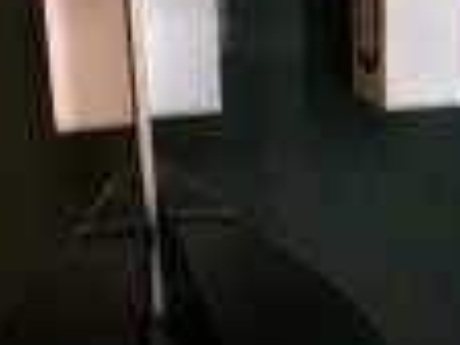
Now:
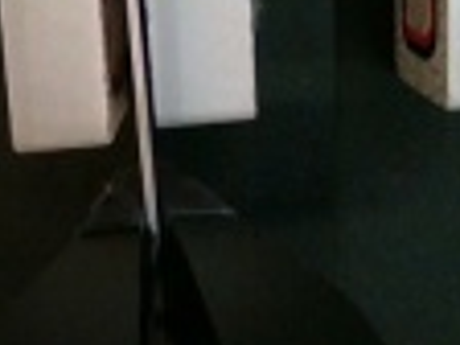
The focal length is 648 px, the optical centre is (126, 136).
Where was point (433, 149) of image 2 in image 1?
[382, 154]
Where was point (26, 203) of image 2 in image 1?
[43, 189]
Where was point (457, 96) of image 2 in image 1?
[393, 100]
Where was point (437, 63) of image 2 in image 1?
[378, 76]
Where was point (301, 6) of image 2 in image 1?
[275, 32]
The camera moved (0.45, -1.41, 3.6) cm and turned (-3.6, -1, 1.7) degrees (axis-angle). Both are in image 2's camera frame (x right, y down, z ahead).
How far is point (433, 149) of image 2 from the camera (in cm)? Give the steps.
Same point in image 1: (382, 154)
Lens distortion: small
Without the rotation = (382, 154) rotated by (3.6, 1, -1.7) degrees = (395, 105)
Shift in y = 105 - 149 = -44 px
Pixels from centre = 105 - 136 = -31 px
Depth = (focal length · move down - pixels from centre · move ahead) / shift = (648 · (-1.41) - (-31) · 3.6) / (-44) = (-913.68 - (-111.6)) / (-44) = -802.08 / (-44) = 18.2 cm
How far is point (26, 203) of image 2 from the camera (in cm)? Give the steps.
Same point in image 1: (43, 189)
Lens distortion: small, but non-square pixels can throw off triangulation
Depth by eye ≈ 18.8 cm
